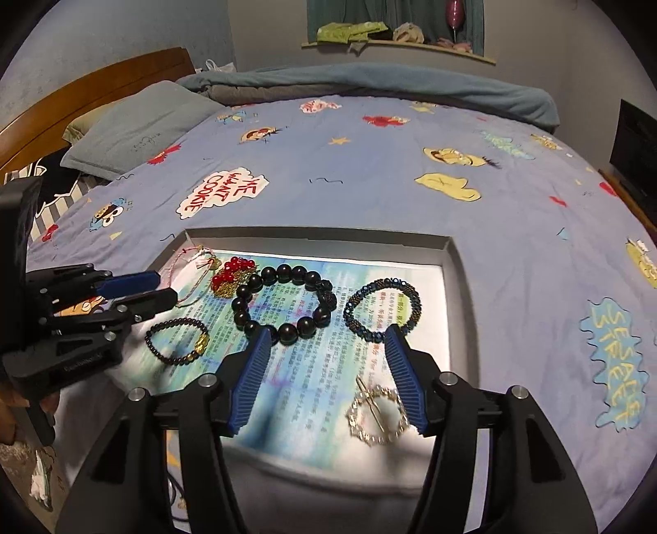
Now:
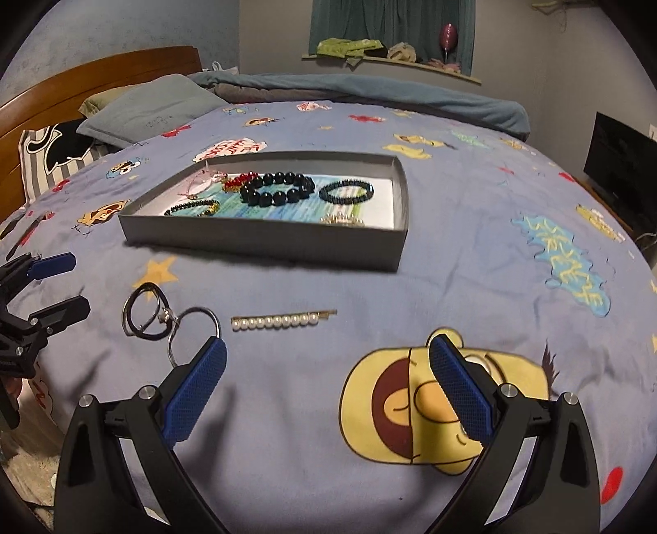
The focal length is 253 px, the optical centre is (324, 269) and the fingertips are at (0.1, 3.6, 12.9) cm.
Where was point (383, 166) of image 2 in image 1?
[430, 250]
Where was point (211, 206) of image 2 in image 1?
[198, 333]
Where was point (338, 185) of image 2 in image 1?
[370, 289]
